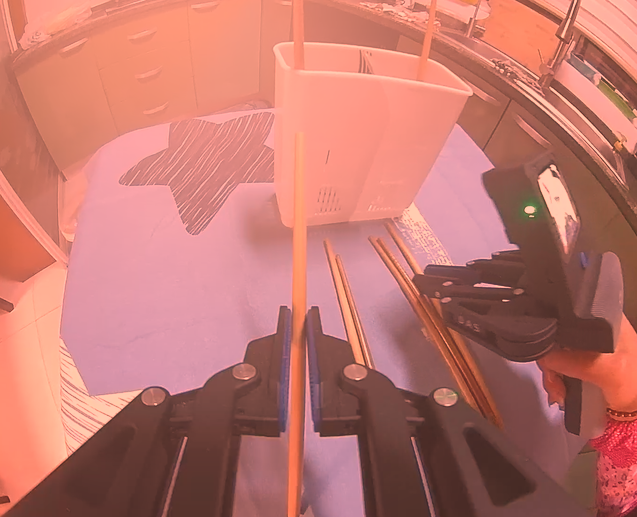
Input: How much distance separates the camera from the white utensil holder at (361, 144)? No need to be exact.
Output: 8 in
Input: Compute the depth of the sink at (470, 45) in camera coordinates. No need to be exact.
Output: 26 in
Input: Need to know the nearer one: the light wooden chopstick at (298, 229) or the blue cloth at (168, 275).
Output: the light wooden chopstick
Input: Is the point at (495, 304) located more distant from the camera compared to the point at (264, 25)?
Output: no
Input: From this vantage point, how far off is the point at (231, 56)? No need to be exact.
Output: 48 in
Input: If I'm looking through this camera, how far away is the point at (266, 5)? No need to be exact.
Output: 40 in
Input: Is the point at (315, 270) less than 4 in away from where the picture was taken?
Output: no
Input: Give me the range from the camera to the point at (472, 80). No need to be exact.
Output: 23 in
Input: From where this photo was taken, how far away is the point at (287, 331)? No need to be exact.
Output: 4 in
